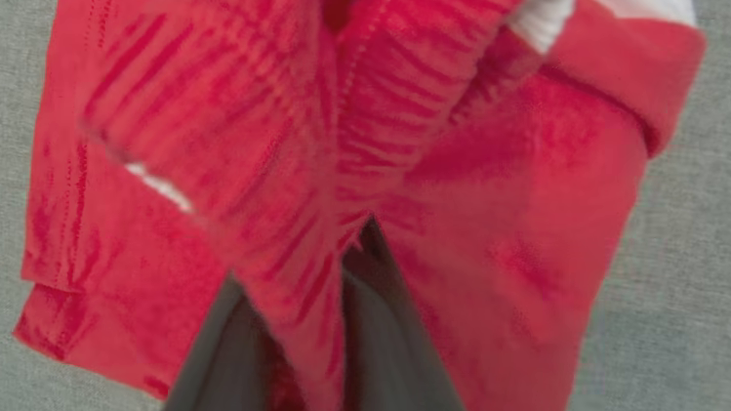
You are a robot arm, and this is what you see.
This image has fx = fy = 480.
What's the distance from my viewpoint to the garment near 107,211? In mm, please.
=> 157
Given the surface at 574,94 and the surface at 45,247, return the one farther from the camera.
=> surface at 45,247
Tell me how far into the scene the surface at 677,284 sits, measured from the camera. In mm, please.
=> 168
